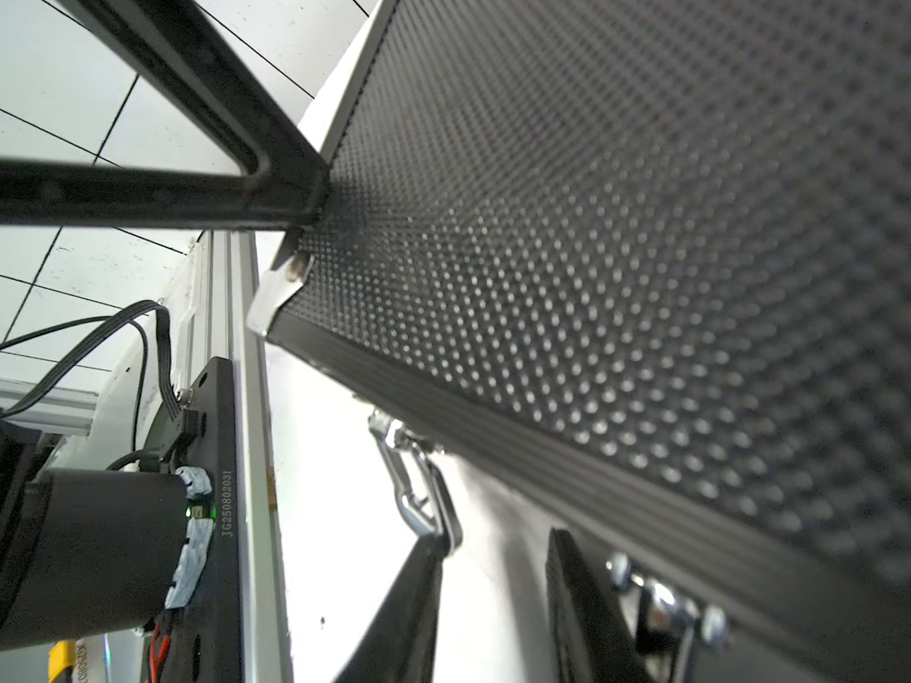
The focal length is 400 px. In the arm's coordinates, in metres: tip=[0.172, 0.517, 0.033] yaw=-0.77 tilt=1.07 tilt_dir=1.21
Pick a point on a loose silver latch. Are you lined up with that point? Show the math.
Loose silver latch: pixel (412, 493)
Where the gripper would land if lowered vertically: (533, 556)
Error right in the image ≈ -0.025 m
Error up in the image ≈ 0.014 m
Image right, in the arm's axes = (cos(yaw), sin(yaw)) = (cos(-0.77), sin(-0.77)) = (0.718, -0.696)
Image up, in the arm's axes = (-sin(yaw), cos(yaw)) = (0.696, 0.718)
Move = error right · image right + error up · image up = -0.025 · (0.718, -0.696) + 0.014 · (0.696, 0.718) = (-0.008, 0.027) m
Goal = tip + move = (0.172, 0.517) + (-0.008, 0.027) = (0.164, 0.544) m
Length of the move = √((-0.008)² + 0.027²) = 0.028 m
Lined up (within 0.02 m)? 0.028 ≥ 0.02, so no
